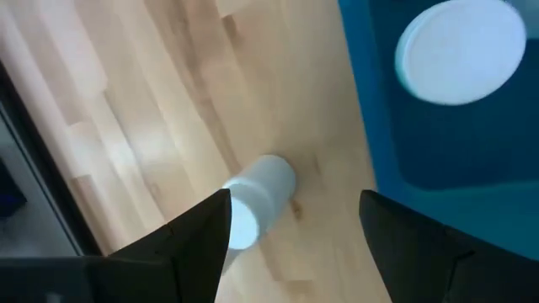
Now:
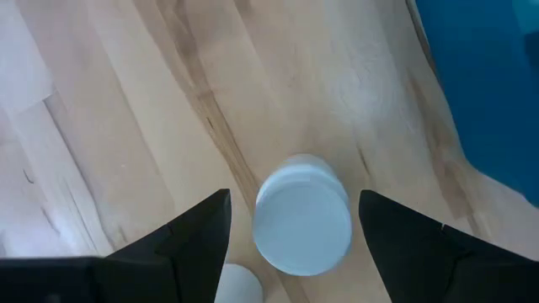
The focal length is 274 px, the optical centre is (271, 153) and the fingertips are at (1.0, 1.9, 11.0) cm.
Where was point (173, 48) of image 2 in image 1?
[183, 63]
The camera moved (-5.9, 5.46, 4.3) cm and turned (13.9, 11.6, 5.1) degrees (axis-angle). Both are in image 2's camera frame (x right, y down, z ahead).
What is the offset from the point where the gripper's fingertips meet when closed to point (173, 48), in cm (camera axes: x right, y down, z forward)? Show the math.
In image 1: (183, 63)
Lens distortion: small
Without the rotation = (183, 63) rotated by (-13.9, -11.6, -5.1) degrees = (117, 139)
Shift in y = 139 - 48 = 91 px
Pixels from centre = 139 - 153 = -14 px
Depth = (focal length * move down - pixels from centre * move ahead) / shift = (274 * 5.46 - (-14) * 4.3) / 91 = (1496.04 - (-60.2)) / 91 = 1556.24 / 91 = 17.1 cm
Right of the camera = (x - centre x) * depth / focal length = (173 - 271) * 17.1 / 274 = -6.1 cm
Down from the camera = (y - centre y) * depth / focal length = (48 - 153) * 17.1 / 274 = -6.6 cm
From the fingertips = (right, down, depth) - fingertips = (-6.1, -6.6, 17.1) - (1.0, 1.9, 11.0) = (-7.1, -8.5, 6.1) cm
Between the fingers? no
